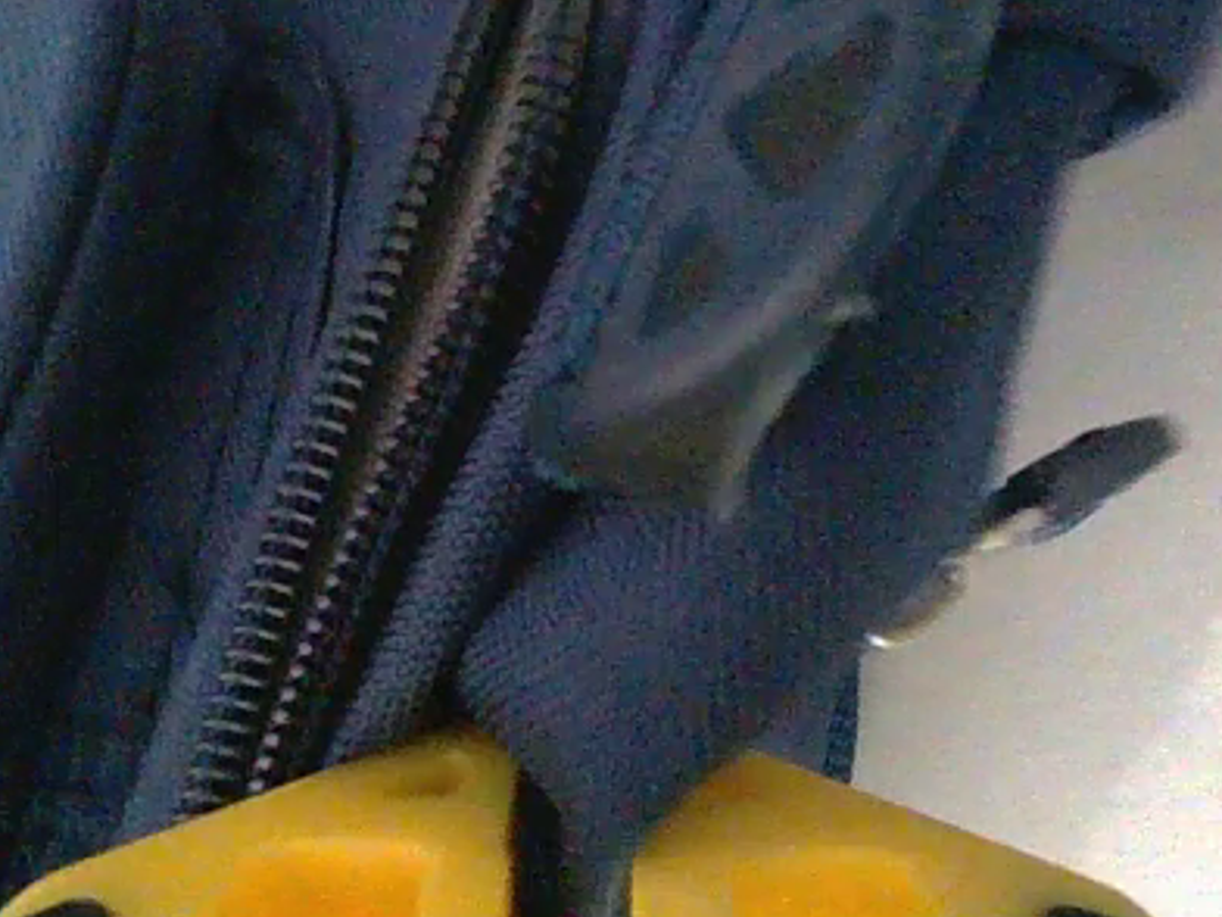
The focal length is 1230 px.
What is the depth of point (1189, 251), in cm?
13.2
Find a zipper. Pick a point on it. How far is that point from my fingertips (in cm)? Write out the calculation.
Where the fingertips would meet: pixel (569, 772), depth ≈ 9.4 cm
Zipper: pixel (416, 363), depth ≈ 8.7 cm
Ahead = object depth - fingertip depth = 8.7 - 9.4 = -0.7 cm
Right of the fingertips ≈ -1.1 cm
Down from the fingertips ≈ -3.2 cm
Straight-line distance = √(ahead² + right² + down²) = √((-0.7)² + (-1.1)² + (-3.2)²) = 3.5 cm
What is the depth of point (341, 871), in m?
0.071
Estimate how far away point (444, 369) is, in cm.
8.7
